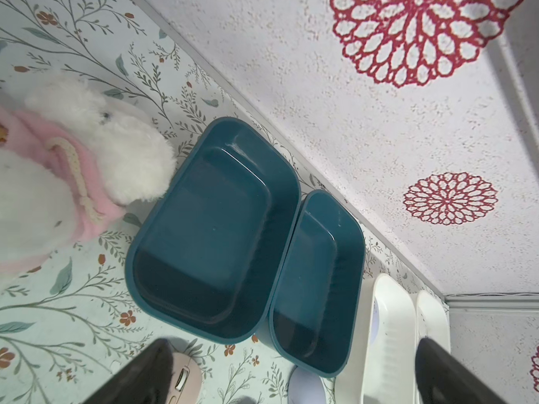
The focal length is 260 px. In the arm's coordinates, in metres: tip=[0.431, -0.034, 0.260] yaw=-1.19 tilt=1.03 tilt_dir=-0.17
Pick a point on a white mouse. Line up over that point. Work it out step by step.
White mouse: at (305, 392)
Where the gripper would land: (138, 322)
Error right in the image ≈ 0.228 m
Error up in the image ≈ -0.096 m
Image right, in the arm's axes = (cos(yaw), sin(yaw)) = (cos(-1.19), sin(-1.19)) = (0.372, -0.928)
Image up, in the arm's axes = (-sin(yaw), cos(yaw)) = (0.928, 0.372)
Move = error right × image right + error up × image up = 0.228 × (0.372, -0.928) + (-0.096) × (0.928, 0.372) = (-0.004, -0.247) m
New position = tip + move = (0.431, -0.034) + (-0.004, -0.247) = (0.427, -0.281) m
Length of the move = √((-0.004)² + (-0.247)²) = 0.247 m
Lined up already (within 0.02 m)? 0.247 ≥ 0.02, so no
